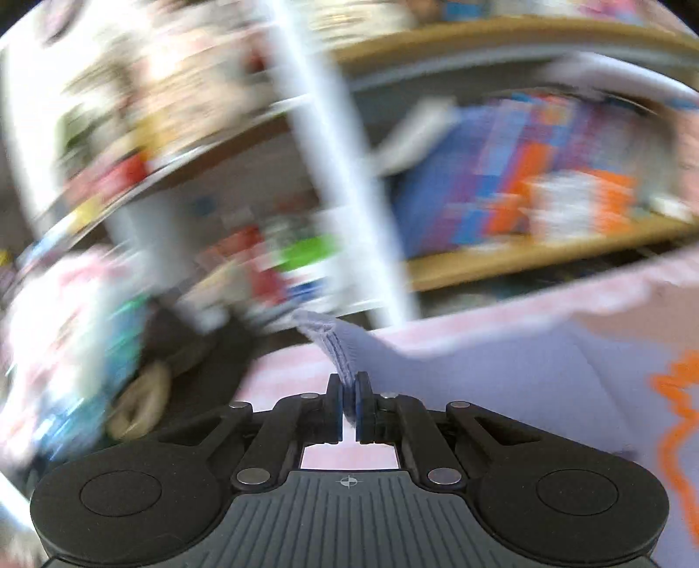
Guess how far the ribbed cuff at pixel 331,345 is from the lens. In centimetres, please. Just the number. 17.6
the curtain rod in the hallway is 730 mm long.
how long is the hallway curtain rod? 730 mm
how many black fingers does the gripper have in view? there are two black fingers in view.
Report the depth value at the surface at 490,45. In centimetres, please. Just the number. 31.5
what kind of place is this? it's a cluttered room with full shelves behind a surface covered in a pale pink and white cloth.
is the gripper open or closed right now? it's closed, pinching a bit of greyish fabric between its tips.
